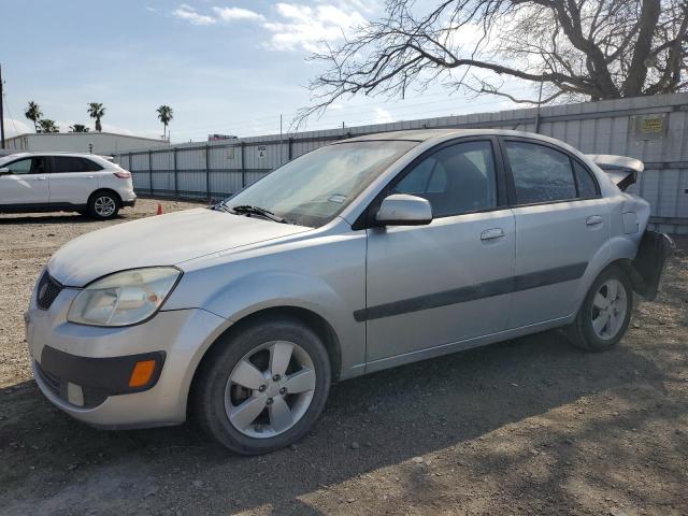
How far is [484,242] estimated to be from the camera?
135 inches

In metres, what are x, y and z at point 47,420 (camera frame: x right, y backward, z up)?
(-1.63, -3.16, -0.90)

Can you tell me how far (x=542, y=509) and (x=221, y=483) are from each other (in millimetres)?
1403

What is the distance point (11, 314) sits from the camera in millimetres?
5250

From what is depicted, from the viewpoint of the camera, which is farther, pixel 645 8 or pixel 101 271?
pixel 645 8

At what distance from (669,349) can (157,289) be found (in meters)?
3.84

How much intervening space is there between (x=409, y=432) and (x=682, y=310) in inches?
146

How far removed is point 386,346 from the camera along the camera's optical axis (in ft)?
10.4

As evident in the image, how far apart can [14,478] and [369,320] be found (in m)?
1.82

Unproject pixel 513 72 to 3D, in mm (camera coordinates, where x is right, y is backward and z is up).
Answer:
(5234, -17734, 5733)

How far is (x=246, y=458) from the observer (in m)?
2.79

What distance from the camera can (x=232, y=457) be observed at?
9.18 feet

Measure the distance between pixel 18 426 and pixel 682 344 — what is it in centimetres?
463

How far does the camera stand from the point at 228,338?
2.65 meters

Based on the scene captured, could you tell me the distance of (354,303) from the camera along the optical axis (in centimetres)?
296

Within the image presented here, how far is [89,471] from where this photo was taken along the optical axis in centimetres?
268

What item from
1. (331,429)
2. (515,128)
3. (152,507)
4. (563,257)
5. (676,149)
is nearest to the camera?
(152,507)

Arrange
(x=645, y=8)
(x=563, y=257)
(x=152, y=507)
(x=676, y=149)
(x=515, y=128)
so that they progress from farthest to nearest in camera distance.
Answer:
(x=645, y=8) → (x=515, y=128) → (x=676, y=149) → (x=563, y=257) → (x=152, y=507)

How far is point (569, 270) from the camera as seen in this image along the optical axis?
3.88 meters

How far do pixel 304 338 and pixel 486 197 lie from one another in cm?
154

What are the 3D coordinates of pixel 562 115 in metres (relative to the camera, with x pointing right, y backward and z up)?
(3.90, -10.23, 2.54)

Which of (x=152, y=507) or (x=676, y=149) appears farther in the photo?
(x=676, y=149)
